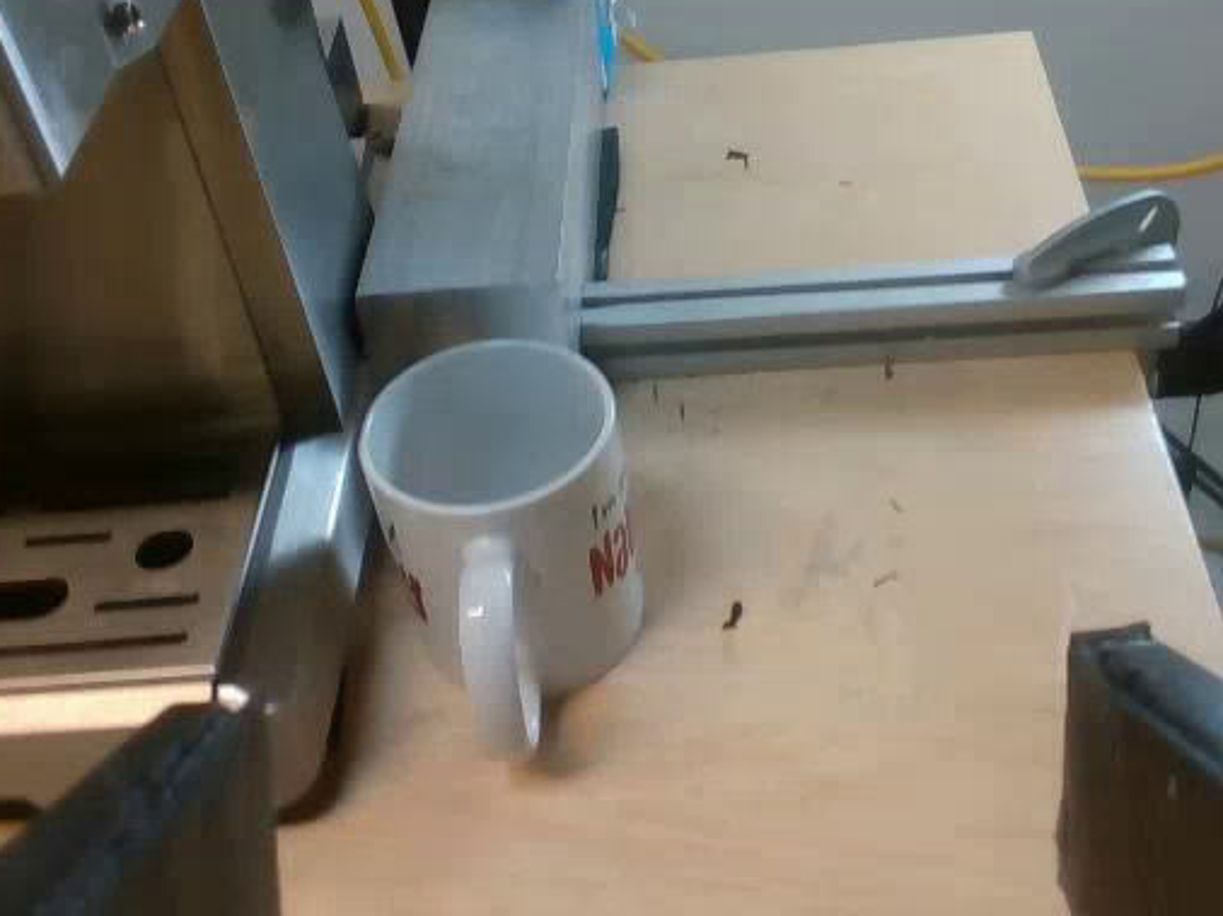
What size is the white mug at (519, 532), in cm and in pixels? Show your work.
Real size ≈ 12.0 cm
Opposite edges: (460, 346), (570, 689)
Apparent size = sqrt((570 - 460)^2 + (689 - 346)^2) = 360 px
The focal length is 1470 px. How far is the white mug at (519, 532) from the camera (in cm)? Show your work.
Depth = focal length * real size / apparent size = 1470 * 12.0 / 360 = 49.0 cm
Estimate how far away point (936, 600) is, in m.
0.512
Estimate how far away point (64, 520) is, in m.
0.502
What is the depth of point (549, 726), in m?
0.489
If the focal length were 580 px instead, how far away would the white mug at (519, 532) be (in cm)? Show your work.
Depth = focal length * real size / apparent size = 580 * 12.0 / 360 = 19.3 cm
